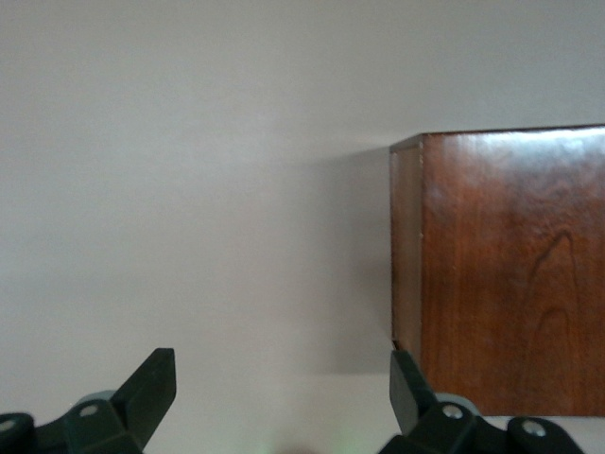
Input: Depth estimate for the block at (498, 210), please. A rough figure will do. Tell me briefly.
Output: About 40 cm from the camera.
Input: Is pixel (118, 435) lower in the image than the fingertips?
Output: Yes.
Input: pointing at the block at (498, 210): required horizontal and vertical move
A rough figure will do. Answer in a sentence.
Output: Adjust 22 cm to the right and 6 cm up.
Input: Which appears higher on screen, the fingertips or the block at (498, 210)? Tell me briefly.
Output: The block at (498, 210) is higher in the photo.
